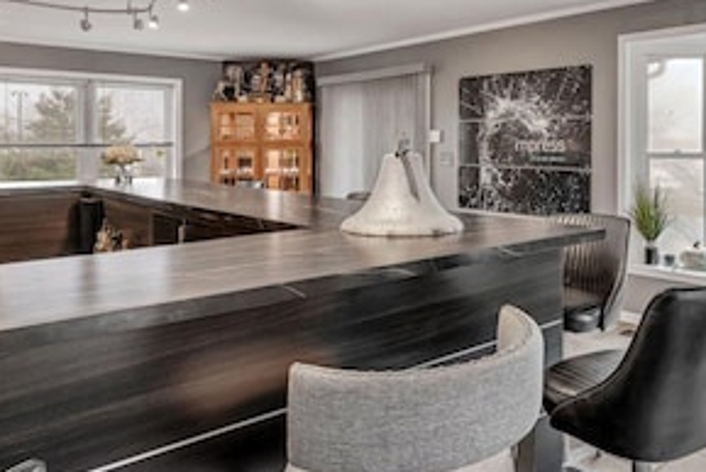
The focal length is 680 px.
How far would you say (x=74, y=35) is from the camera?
22.2 feet

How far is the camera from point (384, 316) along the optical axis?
189 cm

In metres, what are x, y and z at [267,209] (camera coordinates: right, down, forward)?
(-0.34, -0.13, 2.95)

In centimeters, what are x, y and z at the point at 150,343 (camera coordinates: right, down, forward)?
(-40, 21, 151)

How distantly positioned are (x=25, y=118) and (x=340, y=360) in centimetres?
658

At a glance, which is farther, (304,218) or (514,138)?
(514,138)

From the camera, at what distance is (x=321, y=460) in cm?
116

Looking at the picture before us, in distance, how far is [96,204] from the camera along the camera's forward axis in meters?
4.49

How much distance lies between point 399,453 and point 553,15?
465cm

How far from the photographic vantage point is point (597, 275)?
10.0 feet

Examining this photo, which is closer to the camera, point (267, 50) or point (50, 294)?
point (50, 294)

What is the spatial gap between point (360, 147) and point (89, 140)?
284 cm

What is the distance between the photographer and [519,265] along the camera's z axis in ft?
7.37

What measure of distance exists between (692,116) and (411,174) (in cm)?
322

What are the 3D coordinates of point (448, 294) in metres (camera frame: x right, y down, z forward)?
(0.29, 0.17, 2.04)

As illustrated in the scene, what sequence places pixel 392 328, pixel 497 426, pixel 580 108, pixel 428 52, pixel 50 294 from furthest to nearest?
pixel 428 52, pixel 580 108, pixel 392 328, pixel 50 294, pixel 497 426

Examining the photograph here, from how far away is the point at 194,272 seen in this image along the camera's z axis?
1643 mm

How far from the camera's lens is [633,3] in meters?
4.41

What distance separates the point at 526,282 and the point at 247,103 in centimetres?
609

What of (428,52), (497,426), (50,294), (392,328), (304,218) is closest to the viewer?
(497,426)

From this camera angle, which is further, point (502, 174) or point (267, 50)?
point (267, 50)

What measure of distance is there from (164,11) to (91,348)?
4660 mm

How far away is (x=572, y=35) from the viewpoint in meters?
4.91
